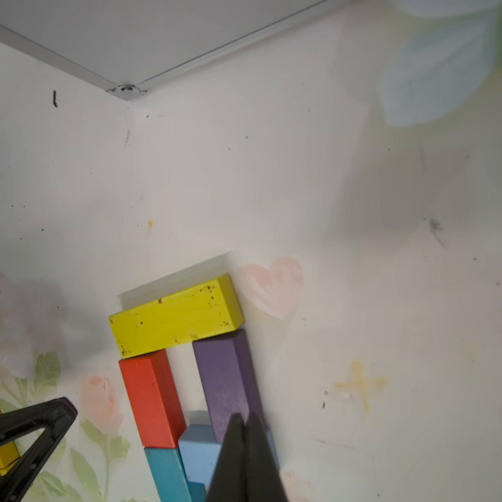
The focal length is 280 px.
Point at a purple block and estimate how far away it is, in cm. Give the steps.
Location: (225, 377)
Edges: (204, 391), (256, 379)
Apparent span = √((256 - 204)² + (391 - 379)²) = 53 px
Physical span ≈ 3.4 cm
Depth = focal length × physical span / apparent span = 280 × 3.4 / 53 = 18.0 cm
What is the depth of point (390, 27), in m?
0.129
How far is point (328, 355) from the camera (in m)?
0.164
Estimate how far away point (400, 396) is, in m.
0.154
